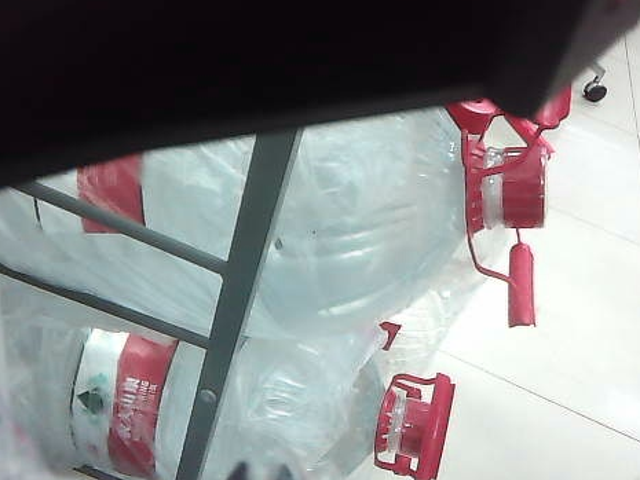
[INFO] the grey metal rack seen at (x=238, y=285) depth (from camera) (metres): 0.36
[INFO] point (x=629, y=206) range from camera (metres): 1.40
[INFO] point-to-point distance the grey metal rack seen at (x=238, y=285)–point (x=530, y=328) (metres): 0.82
